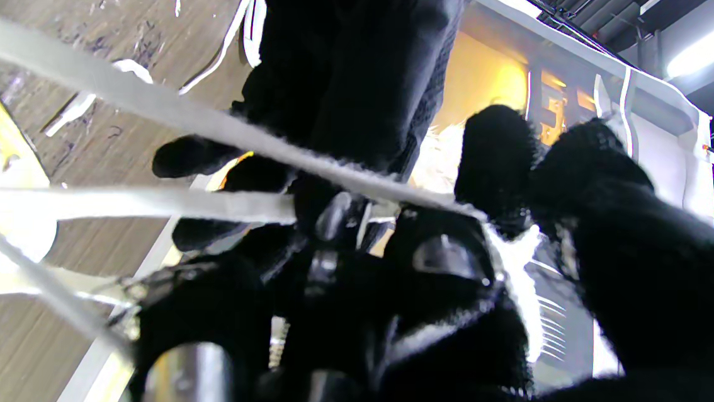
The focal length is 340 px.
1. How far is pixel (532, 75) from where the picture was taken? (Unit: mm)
~742 mm.
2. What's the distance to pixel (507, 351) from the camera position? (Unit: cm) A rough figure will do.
~7 cm.
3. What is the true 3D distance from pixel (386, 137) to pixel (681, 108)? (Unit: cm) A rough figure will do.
~109 cm.
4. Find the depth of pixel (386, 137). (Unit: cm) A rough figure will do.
~10 cm.
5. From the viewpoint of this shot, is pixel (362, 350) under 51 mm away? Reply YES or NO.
NO.
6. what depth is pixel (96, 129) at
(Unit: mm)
~252 mm.
